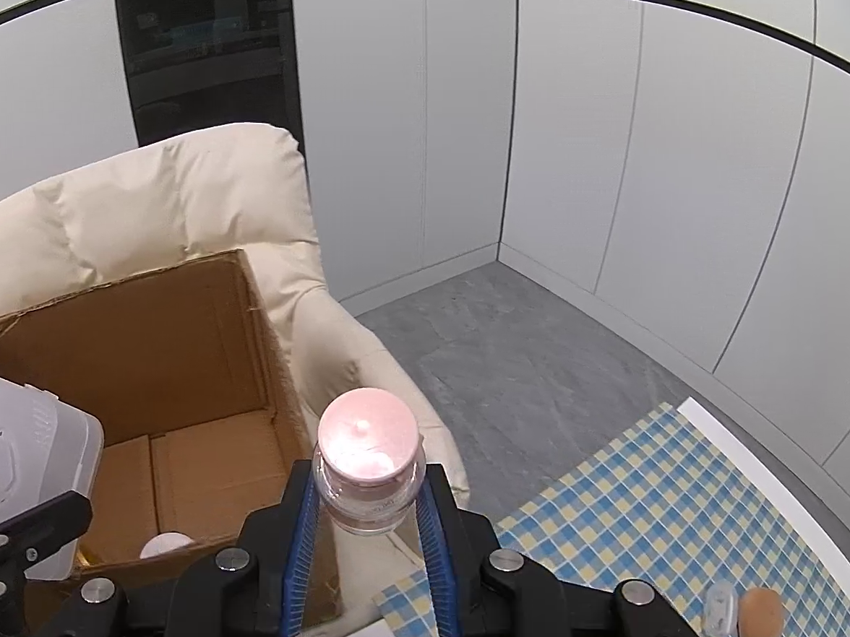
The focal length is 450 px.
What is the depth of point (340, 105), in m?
0.951
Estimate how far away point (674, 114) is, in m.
0.797
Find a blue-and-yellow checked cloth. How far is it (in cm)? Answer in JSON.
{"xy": [658, 510], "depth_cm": 35.8}
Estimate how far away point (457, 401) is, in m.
1.112
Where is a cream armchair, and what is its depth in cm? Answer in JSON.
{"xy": [177, 200], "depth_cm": 53.6}
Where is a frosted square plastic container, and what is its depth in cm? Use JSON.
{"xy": [32, 448], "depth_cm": 14.0}
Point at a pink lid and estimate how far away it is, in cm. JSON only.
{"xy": [369, 435], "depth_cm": 9.2}
